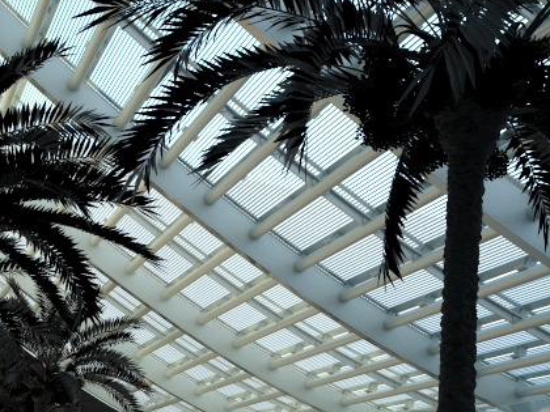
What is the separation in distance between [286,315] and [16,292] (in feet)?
20.9

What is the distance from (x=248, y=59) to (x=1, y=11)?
11.9 m

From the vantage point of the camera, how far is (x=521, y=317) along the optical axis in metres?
17.4

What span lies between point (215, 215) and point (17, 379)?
6244 mm

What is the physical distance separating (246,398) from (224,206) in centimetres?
1159

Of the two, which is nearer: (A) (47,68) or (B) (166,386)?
(A) (47,68)

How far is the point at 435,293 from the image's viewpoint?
61.1 feet

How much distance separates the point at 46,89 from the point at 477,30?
13924 mm

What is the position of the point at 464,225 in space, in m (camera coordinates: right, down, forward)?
(1.24, 0.13, 7.42)

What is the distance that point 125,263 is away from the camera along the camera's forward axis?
24930mm

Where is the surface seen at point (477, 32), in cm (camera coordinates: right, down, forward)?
(103, -88, 585)

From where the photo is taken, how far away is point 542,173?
9.39 metres

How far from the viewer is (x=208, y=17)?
27.3 feet

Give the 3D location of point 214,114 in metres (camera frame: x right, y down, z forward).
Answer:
(-0.87, -1.30, 16.69)

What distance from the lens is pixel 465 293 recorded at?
7.28 meters

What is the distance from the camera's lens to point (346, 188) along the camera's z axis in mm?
16996

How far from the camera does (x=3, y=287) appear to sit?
3308 centimetres

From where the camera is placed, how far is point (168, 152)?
1870 centimetres

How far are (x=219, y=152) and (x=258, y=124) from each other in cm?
41
